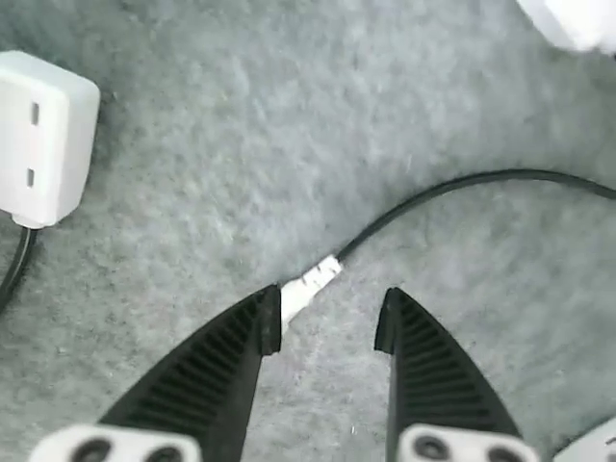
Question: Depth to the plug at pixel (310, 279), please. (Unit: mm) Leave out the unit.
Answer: 170

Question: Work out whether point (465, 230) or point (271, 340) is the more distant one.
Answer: point (465, 230)

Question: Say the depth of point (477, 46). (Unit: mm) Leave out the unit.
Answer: 139

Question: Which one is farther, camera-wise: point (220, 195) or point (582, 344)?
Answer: point (582, 344)

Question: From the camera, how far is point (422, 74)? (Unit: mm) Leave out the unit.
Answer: 143

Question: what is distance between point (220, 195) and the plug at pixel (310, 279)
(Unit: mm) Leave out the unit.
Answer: 47

